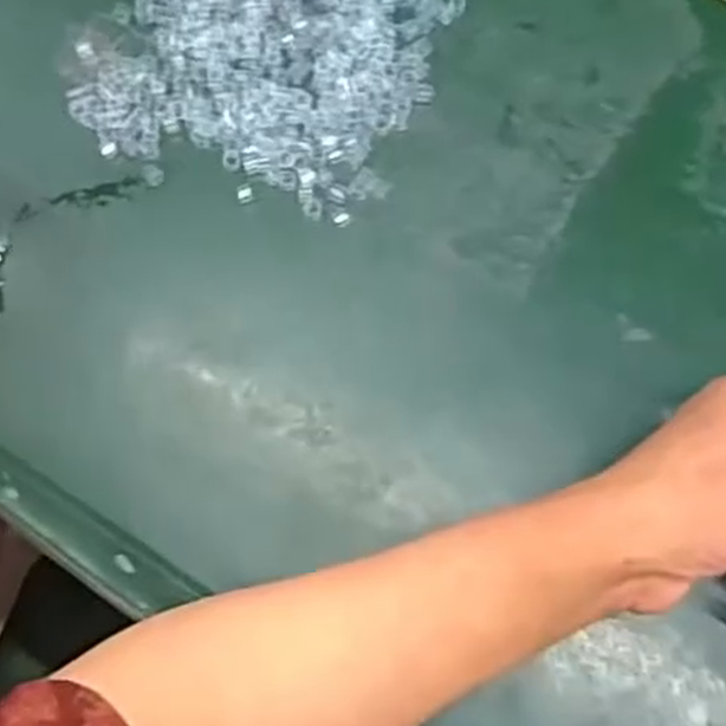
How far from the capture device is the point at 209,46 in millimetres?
476

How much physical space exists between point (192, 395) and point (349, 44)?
19.7 cm

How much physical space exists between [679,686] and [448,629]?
0.118 metres

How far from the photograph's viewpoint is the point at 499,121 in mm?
470

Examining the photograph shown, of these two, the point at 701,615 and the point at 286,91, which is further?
the point at 286,91

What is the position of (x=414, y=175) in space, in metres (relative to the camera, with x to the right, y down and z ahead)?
(0.024, -0.092, 0.461)

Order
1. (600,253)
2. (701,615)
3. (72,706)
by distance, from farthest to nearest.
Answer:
(600,253) → (701,615) → (72,706)

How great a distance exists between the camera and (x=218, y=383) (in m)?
0.436

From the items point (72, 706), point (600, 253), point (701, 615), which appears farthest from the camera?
point (600, 253)

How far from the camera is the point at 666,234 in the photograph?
45.5 centimetres

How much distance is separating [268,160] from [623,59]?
0.185 meters

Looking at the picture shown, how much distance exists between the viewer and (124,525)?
41.4cm

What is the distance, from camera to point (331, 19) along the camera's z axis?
1.572ft

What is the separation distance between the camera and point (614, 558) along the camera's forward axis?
13.43 inches

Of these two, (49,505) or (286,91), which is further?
(286,91)

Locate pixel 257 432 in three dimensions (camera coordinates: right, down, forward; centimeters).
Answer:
(-4.9, 3.2, 42.9)

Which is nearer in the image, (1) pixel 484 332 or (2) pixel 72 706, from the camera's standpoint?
(2) pixel 72 706

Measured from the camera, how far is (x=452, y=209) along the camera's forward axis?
18.02 inches

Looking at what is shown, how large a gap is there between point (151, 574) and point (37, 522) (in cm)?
5.7

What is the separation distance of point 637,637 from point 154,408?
23.5 centimetres

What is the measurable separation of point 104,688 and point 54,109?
0.954ft

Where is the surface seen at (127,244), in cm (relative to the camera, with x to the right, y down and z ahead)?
(-11.7, -5.9, 45.3)

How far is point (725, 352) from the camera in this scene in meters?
0.442
